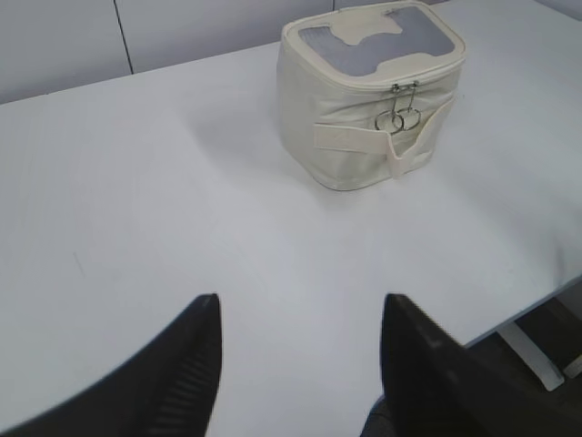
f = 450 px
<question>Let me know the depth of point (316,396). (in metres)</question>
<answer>Around 0.340 metres.</answer>
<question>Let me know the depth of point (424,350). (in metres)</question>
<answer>Around 0.088 metres.</answer>
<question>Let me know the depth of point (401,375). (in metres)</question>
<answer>Around 0.101 metres.</answer>
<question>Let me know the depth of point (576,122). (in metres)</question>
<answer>Around 0.594 metres.</answer>
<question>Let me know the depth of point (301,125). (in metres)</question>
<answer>Around 0.476 metres.</answer>
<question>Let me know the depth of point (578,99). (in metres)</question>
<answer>Around 0.632 metres.</answer>
